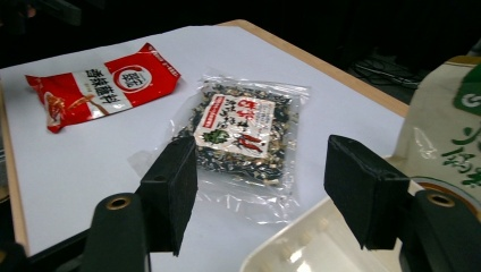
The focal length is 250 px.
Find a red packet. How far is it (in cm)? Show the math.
Location: (82, 95)
Opposite edges: (43, 103), (167, 62)
Size in the image = √((167 − 43)² + (103 − 62)²) = 131 px
True size ≈ 20.7 cm
Distance from the camera = focal length × true size ÷ size in the image = 250 × 20.7 ÷ 131 = 39.5 cm
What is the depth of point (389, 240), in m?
0.072
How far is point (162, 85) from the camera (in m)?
0.431
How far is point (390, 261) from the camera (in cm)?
23.1
